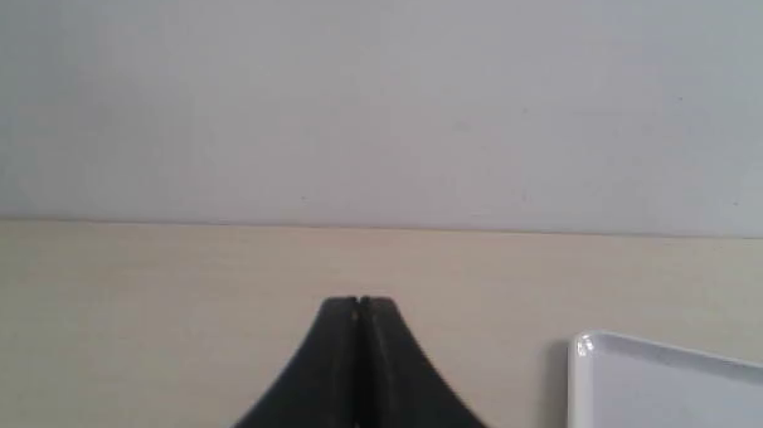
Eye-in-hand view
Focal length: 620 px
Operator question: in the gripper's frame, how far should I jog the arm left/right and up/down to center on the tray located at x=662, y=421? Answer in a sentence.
To center the tray located at x=662, y=421 on the tool axis, the gripper moves 0.200 m right and 0.223 m down.

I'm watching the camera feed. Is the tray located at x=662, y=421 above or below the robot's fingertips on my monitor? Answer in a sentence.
The tray located at x=662, y=421 appears below the robot's fingertips in the picture.

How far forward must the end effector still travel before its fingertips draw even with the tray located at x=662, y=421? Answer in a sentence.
Along the gripper's pointing direction, the tray located at x=662, y=421 lies ahead of the fingertips by 0.231 m.

